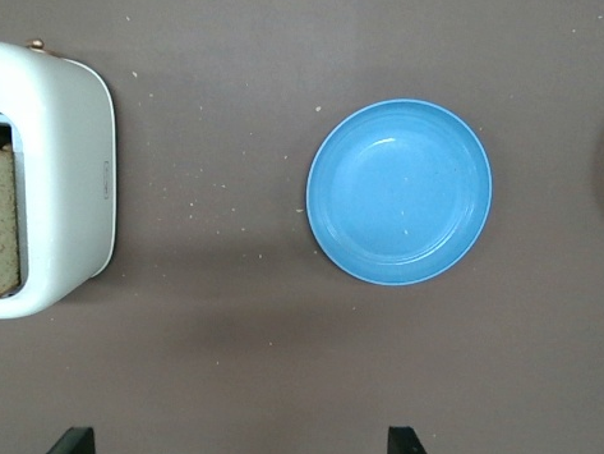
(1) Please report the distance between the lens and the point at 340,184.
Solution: about 54.3 centimetres
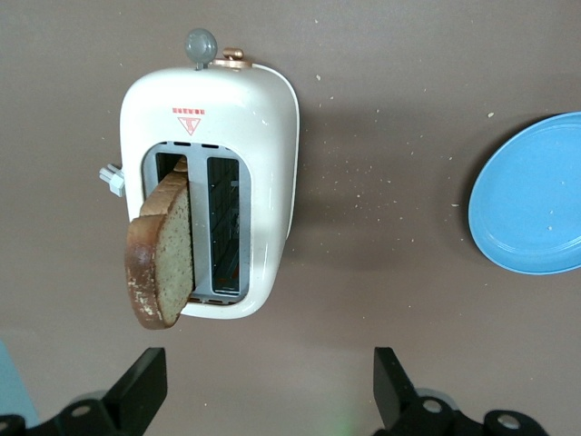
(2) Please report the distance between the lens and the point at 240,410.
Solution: about 62.7 centimetres
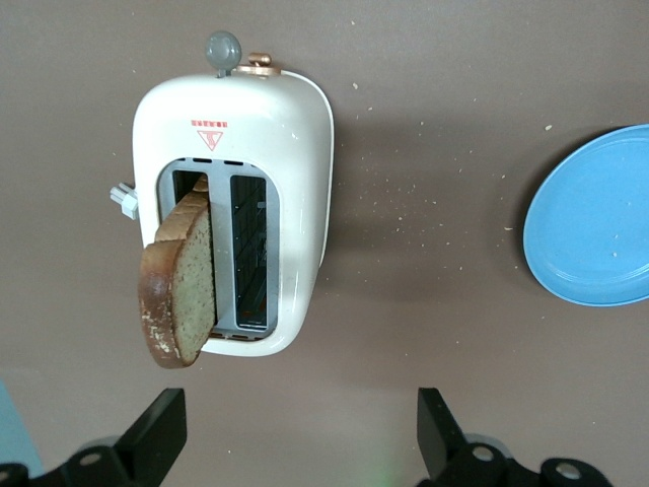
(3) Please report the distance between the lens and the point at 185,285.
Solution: about 24.7 centimetres
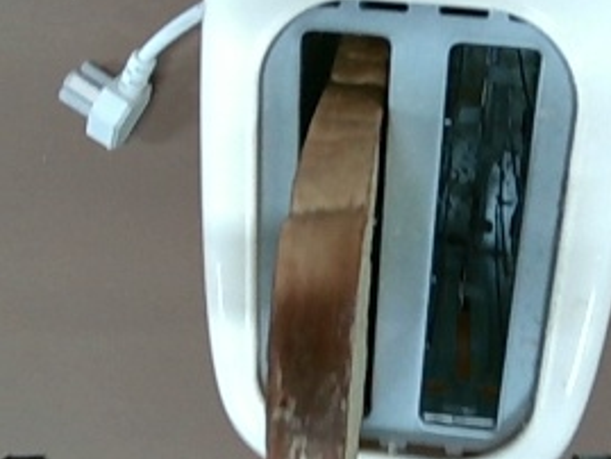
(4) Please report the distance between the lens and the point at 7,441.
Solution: about 55.0 centimetres
